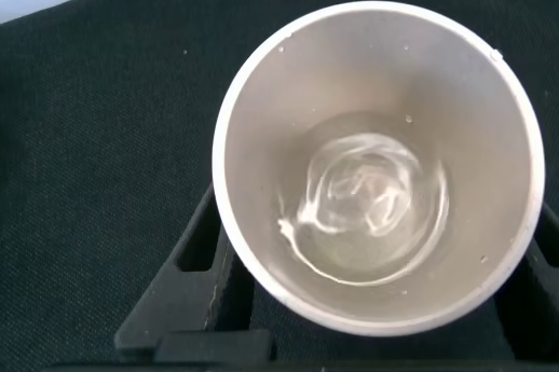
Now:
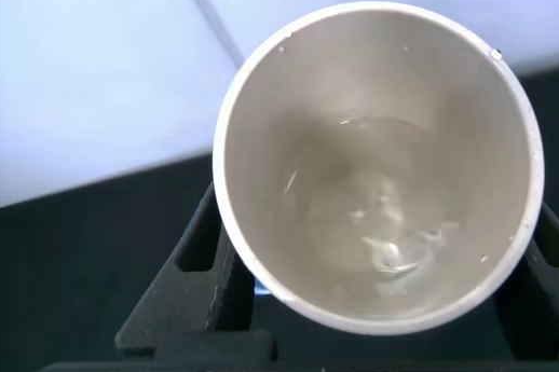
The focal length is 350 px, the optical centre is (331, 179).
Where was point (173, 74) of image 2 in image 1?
out of view
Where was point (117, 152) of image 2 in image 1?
out of view
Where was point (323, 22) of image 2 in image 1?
moved
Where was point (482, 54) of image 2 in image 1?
on the gripper
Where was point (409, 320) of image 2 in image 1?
on the gripper
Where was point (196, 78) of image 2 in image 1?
out of view
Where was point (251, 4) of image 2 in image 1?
out of view
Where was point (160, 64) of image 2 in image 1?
out of view
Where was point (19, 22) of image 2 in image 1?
out of view
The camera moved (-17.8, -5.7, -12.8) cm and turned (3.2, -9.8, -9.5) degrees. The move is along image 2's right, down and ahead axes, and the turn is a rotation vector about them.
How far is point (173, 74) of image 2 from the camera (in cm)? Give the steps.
Match in image 1: out of view, so can't triangulate
Depth by eye ~ 32.9 cm
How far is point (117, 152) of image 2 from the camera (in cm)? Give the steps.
Match in image 1: out of view, so can't triangulate
Depth by eye ~ 39.2 cm
